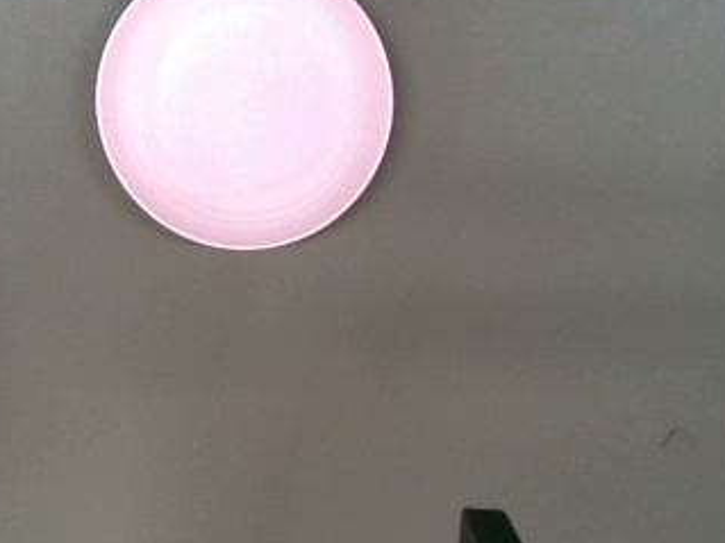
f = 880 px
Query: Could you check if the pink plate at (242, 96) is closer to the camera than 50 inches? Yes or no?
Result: Yes
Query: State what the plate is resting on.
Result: The plate is resting on a plain grey-brown surface.
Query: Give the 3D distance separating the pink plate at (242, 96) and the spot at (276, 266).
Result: 4.9 inches
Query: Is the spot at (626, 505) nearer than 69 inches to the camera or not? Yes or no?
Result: Yes
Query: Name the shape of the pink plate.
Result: Round
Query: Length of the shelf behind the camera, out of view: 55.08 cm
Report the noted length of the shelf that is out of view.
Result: The shelf's noted length is 55.08 cm.
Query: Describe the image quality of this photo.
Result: The photo is slightly soft and grainy, with the plate's middle looking overexposed.
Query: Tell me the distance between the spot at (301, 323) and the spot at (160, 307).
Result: 4.1 inches
